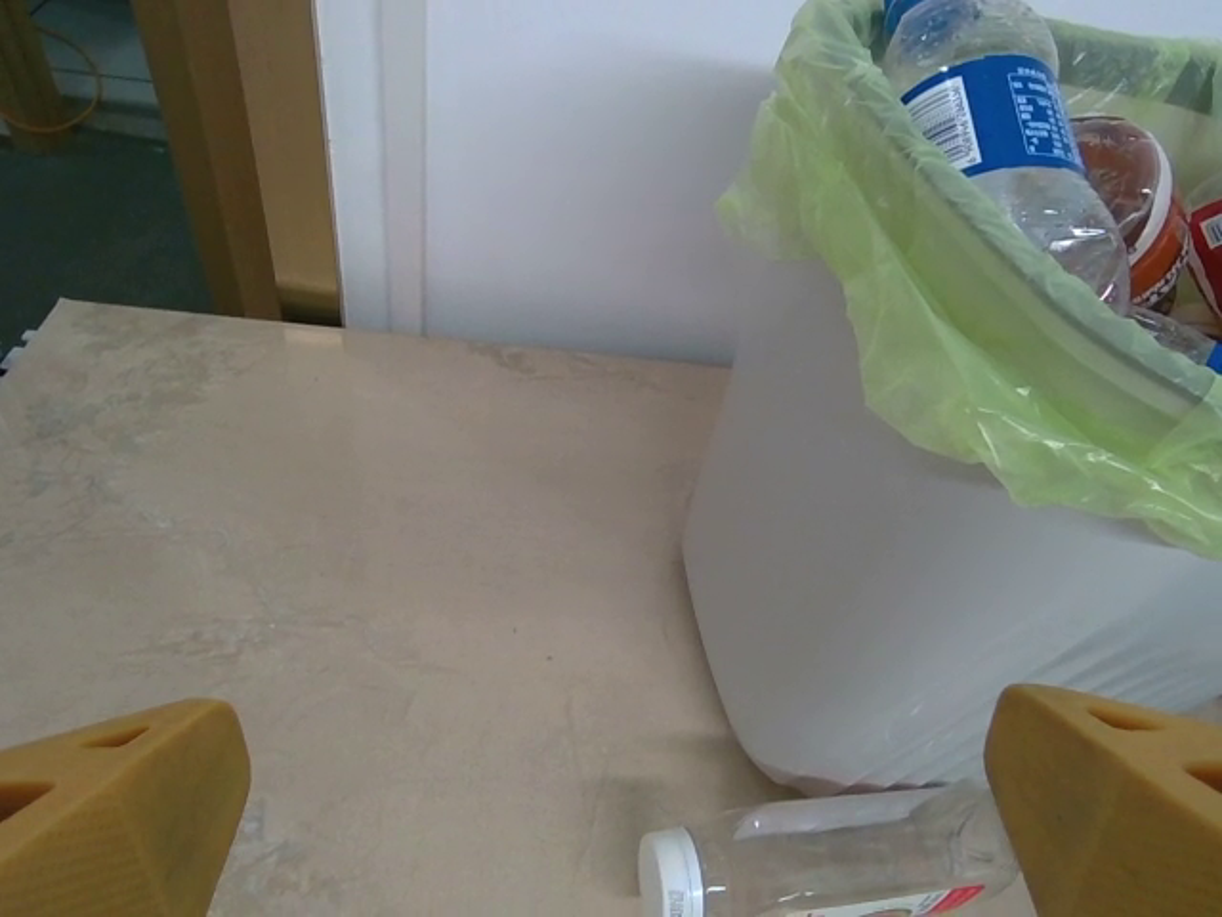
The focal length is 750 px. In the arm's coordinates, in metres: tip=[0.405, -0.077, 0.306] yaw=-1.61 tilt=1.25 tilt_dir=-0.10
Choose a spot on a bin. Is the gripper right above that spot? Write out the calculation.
Bin: at (917, 633)
Spot straight below the gripper: below the picture
Error right in the picture ~ 0.123 m
Error up in the picture ~ 0.090 m
Picture right, in the arm's axes = (cos(yaw), sin(yaw)) = (cos(-1.61), sin(-1.61)) = (-0.039, -0.999)
Picture up, in the arm's axes = (-sin(yaw), cos(yaw)) = (0.999, -0.039)
Move = error right * picture right + error up * picture up = 0.123 * (-0.039, -0.999) + 0.090 * (0.999, -0.039) = (0.085, -0.126) m
New position = tip + move = (0.405, -0.077) + (0.085, -0.126) = (0.490, -0.203) m
Distance to move = sqrt(0.085**2 + (-0.126)**2) = 0.152 m
Lined up (within 0.02 m)? 0.152 >= 0.02, so no
